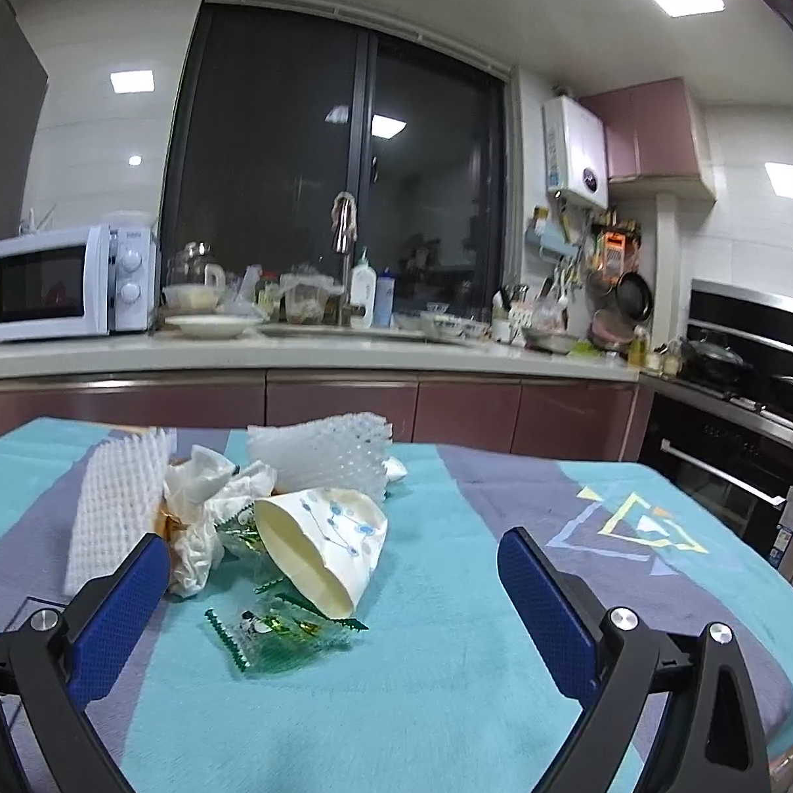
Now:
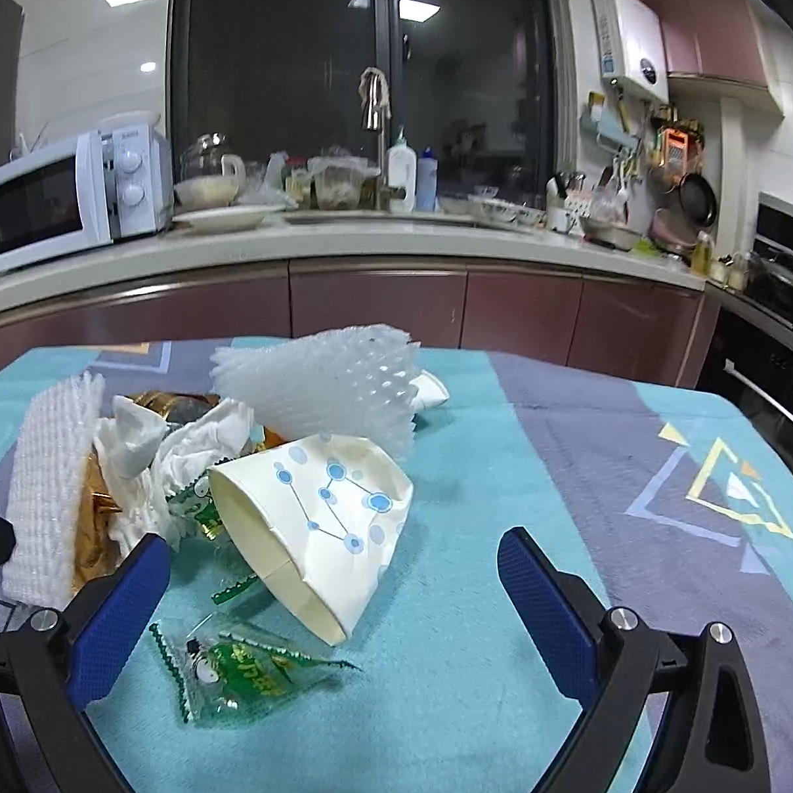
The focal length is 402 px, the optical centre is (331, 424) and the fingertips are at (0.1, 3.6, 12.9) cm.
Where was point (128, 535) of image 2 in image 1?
[188, 547]
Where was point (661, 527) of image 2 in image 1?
[577, 552]
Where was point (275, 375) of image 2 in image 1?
[292, 446]
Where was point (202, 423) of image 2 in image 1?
[239, 477]
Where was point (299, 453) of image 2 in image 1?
[312, 495]
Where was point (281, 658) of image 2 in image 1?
[307, 625]
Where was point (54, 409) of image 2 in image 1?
[132, 452]
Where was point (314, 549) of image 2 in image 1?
[329, 551]
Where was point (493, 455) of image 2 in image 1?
[442, 513]
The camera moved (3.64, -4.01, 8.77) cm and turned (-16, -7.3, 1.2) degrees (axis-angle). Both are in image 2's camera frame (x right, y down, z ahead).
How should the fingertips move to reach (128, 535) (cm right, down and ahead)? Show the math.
Match in image 1: (188, 547)
Lens distortion: too large to triangulate
Depth ≈ 15.9 cm
Right of the camera ≈ -9.1 cm
Down from the camera ≈ 5.0 cm
From the fingertips = (right, down, depth) - fingertips = (-9.1, 5.0, 15.9) - (0.1, 3.6, 12.9) = (-9.2, 1.4, 3.0) cm
Would closing now pinch that exact spot? no
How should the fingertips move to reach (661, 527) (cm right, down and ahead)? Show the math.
Match in image 1: (577, 552)
Lens distortion: large, but it has little effect on this depth
Without the rotation = (577, 552) rotated by (16, 7.3, -1.2) degrees = (641, 436)
Parallax in y = 436 - 527 = -91 px
Pixels from centre = 436 - 424 = 12 px
Depth = (focal length * move down - pixels from centre * move ahead) / parallax = (402 * (-4.01) - 12 * 8.77) / (-91) = (-1612.02 - 105.24) / (-91) = -1717.26 / (-91) = 18.9 cm
Right of the camera ≈ 21.4 cm
Down from the camera ≈ 6.7 cm
From the fingertips = (right, down, depth) - fingertips = (21.4, 6.7, 18.9) - (0.1, 3.6, 12.9) = (21.3, 3.1, 6.0) cm
Would closing now pinch that exact spot? no
